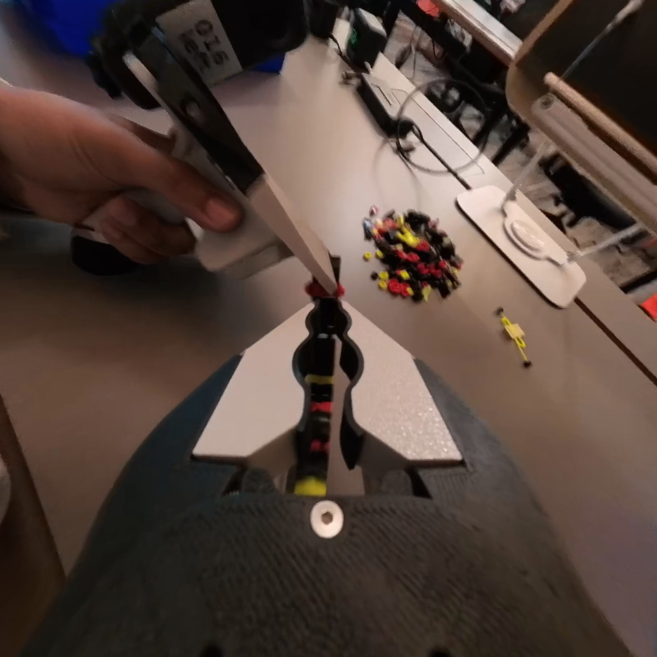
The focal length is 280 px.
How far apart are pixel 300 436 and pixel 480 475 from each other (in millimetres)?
42

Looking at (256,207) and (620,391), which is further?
(620,391)

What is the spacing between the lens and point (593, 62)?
0.28 m

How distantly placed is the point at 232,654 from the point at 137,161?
17.2 cm

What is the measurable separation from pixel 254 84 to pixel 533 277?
474 millimetres

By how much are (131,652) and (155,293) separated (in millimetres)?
198

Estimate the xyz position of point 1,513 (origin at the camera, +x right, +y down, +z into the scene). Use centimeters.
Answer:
(-14.0, 7.9, 11.8)

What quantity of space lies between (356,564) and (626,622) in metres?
0.32

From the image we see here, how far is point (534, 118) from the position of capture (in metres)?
0.32

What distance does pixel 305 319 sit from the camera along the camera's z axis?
0.12 meters

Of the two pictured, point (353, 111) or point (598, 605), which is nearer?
point (598, 605)

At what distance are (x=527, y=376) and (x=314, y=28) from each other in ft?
2.37

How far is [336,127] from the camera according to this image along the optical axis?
40.4 centimetres

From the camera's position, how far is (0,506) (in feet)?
0.39

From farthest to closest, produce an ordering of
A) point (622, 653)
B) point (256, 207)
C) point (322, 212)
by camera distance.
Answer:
point (322, 212), point (256, 207), point (622, 653)

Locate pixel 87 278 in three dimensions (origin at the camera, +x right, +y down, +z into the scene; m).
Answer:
(-0.161, -0.034, 0.184)

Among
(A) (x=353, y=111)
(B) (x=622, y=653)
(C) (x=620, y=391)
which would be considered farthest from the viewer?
(A) (x=353, y=111)

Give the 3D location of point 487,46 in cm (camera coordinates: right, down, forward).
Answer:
(73.3, -130.3, 127.4)

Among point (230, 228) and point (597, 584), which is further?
point (597, 584)

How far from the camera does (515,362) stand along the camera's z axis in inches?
11.79

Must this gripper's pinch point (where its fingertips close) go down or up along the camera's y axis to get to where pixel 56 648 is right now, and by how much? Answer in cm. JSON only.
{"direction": "down", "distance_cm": 5.9}

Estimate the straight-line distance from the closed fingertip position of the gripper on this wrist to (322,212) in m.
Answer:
0.19

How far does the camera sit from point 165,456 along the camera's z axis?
2.51 inches

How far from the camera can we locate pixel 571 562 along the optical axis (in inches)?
7.48

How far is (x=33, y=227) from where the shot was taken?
7.34 inches

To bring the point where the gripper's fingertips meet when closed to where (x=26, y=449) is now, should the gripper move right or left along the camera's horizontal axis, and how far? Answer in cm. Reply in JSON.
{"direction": "left", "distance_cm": 14.9}

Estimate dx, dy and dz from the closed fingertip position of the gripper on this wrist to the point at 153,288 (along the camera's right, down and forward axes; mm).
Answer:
(-125, -14, 44)
